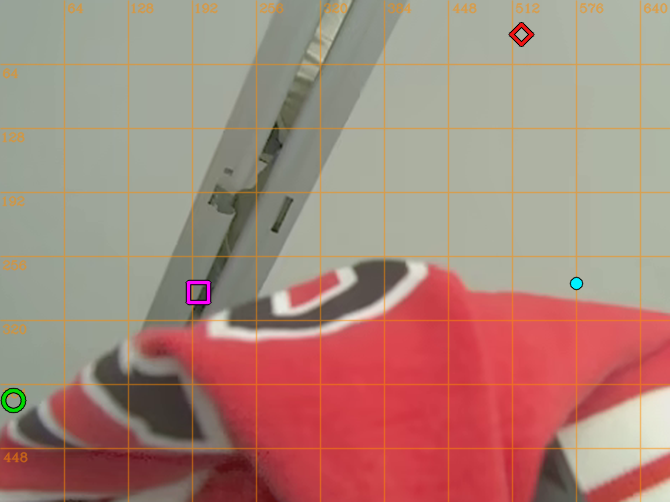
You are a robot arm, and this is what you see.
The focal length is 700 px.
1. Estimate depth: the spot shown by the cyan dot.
26.7 in or so.
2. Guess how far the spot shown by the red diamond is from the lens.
The spot shown by the red diamond sits about 23.0 in away.
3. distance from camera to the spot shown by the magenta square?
26.1 in.
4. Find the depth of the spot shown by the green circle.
Close to 26.7 in.
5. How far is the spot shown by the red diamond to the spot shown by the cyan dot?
Looks like 9.5 in.
